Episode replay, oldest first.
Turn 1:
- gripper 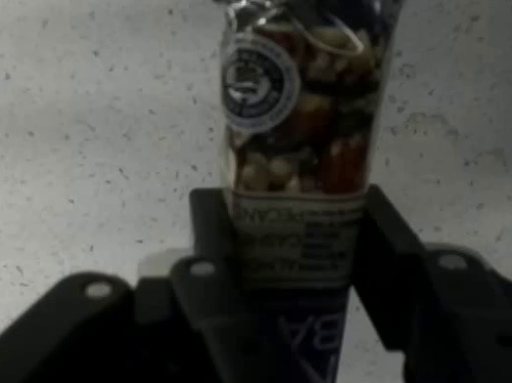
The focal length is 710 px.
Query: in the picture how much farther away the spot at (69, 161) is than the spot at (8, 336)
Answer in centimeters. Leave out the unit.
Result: 18.0
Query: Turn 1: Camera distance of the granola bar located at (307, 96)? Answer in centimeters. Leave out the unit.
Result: 13.4
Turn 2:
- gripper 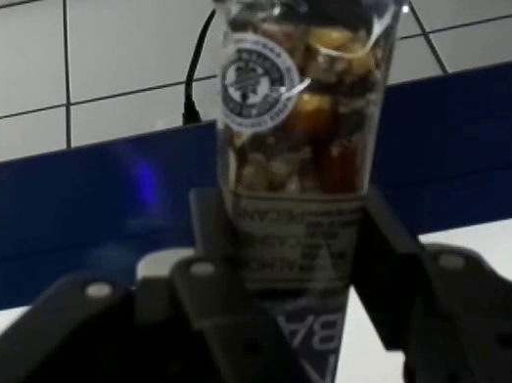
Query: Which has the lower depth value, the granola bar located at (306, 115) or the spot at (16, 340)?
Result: spot at (16, 340)
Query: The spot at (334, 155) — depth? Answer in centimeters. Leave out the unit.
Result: 14.1
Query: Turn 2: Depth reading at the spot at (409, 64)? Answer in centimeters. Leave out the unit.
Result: 78.9
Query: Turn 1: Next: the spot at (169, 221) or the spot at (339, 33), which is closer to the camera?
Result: spot at (339, 33)
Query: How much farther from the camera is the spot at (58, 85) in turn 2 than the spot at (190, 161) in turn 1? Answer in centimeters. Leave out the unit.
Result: 51.7
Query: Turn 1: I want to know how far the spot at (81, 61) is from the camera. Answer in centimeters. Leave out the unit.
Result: 26.2
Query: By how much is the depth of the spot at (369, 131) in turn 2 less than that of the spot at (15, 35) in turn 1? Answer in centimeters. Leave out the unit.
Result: 11.2
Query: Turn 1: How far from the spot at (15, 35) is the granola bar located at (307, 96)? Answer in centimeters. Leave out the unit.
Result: 16.1
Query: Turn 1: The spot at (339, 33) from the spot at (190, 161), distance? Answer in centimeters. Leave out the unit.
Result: 16.5
